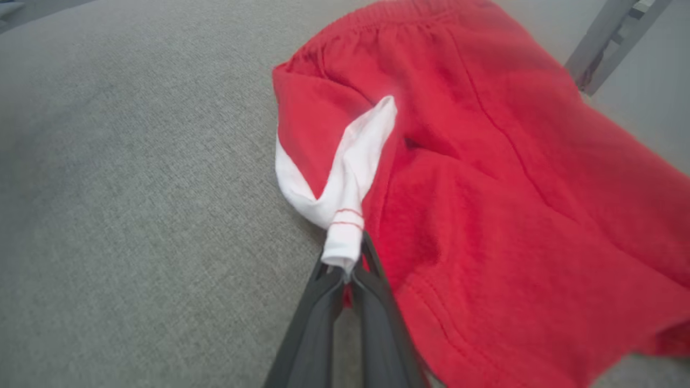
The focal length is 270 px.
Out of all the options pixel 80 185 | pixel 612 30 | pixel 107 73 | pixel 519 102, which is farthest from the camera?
pixel 612 30

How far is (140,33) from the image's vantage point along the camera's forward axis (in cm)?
24.1

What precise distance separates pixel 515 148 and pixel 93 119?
263 mm

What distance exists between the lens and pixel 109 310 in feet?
0.380

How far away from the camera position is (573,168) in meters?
0.117

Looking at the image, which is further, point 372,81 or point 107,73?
point 107,73

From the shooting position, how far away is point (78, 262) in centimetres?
12.8

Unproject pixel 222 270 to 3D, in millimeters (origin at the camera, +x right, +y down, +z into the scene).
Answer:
(-56, 25, 121)

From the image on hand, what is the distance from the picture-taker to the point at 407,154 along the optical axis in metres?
0.132

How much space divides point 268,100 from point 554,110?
0.538 ft

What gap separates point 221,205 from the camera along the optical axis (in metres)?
0.138

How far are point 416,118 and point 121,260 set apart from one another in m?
0.160

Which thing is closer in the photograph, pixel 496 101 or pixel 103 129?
pixel 496 101

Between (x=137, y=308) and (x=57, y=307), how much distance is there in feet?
0.142

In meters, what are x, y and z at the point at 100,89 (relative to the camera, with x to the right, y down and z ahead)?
(-0.186, -0.095, 0.195)

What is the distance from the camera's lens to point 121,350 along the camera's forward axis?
108 mm

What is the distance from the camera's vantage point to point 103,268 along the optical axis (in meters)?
0.125

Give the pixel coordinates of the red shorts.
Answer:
(512, 189)
